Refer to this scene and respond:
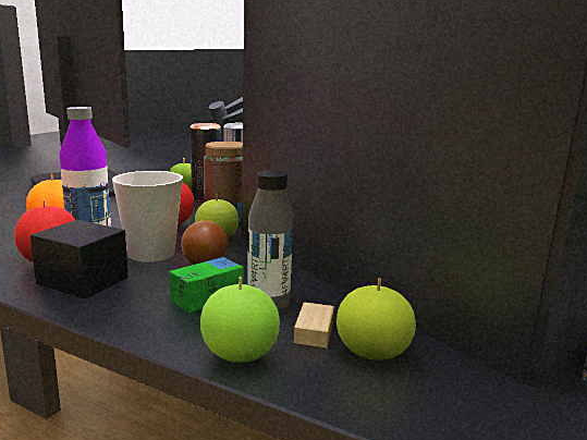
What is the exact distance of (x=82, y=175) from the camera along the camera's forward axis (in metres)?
0.636

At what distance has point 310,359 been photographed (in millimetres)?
454

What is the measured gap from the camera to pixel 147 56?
1774 millimetres

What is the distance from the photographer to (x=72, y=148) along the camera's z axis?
2.065ft

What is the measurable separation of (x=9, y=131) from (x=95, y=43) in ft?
2.552

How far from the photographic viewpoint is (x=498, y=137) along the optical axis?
42.6 centimetres

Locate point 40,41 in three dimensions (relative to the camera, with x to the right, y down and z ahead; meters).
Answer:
(-0.570, -0.403, 1.145)

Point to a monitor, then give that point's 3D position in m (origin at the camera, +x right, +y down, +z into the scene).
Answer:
(83, 50), at (-0.354, -0.286, 0.864)

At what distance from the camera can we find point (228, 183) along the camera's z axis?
77.5cm

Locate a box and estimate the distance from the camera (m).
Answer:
(202,282), 0.523 m

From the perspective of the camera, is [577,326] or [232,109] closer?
[577,326]

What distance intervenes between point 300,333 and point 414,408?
0.116 m

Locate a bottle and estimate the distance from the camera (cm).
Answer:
[84, 170], 63.5 cm

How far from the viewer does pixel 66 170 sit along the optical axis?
635 millimetres

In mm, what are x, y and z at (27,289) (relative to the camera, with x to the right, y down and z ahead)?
(-293, 76, 554)

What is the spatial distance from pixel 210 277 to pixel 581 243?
0.314 metres

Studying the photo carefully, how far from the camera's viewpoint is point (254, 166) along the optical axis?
0.699m

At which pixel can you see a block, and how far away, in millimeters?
(314, 325), 477 millimeters

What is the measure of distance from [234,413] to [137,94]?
1623 millimetres
